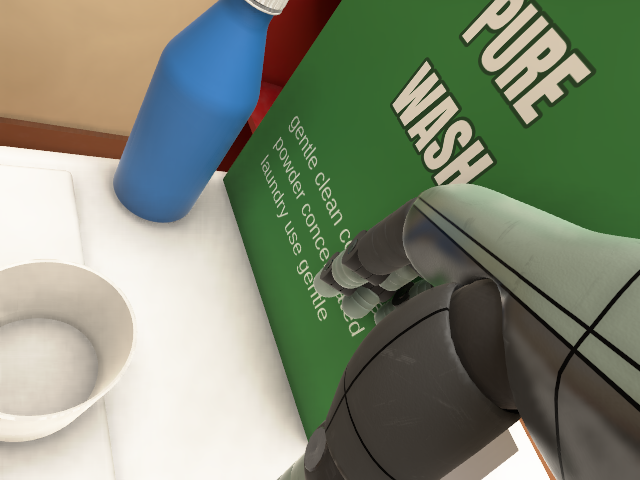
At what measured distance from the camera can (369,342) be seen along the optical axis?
10.2cm

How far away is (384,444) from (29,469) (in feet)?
0.74

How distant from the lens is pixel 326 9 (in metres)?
1.14

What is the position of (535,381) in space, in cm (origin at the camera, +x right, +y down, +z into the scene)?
(3.7, 2.4, 7.1)

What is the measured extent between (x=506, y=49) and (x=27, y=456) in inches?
13.01

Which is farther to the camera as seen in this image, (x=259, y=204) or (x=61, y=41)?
(x=61, y=41)

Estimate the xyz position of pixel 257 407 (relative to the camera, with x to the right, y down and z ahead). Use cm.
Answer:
(-4.9, 13.1, 32.4)

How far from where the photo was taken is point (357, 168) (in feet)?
0.95

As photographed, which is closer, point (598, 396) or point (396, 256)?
point (598, 396)

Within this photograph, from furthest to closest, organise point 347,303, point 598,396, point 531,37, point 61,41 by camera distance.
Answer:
point 61,41 > point 347,303 > point 531,37 > point 598,396

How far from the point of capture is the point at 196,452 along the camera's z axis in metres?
0.28

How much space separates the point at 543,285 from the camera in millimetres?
77

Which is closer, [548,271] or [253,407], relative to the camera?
[548,271]

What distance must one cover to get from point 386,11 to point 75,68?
1140 millimetres

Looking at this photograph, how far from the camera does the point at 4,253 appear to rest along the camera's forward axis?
10.59 inches

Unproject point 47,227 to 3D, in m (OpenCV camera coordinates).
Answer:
(-0.193, -0.009, 0.294)

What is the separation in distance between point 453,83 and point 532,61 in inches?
1.67

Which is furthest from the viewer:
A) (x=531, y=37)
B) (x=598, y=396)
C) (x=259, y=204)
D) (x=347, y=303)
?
(x=259, y=204)

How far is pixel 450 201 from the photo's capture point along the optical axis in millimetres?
126

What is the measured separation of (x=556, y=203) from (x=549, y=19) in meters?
0.09

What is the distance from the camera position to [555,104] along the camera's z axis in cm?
19.4

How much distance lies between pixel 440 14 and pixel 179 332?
28.1 cm

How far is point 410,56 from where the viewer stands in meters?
0.26
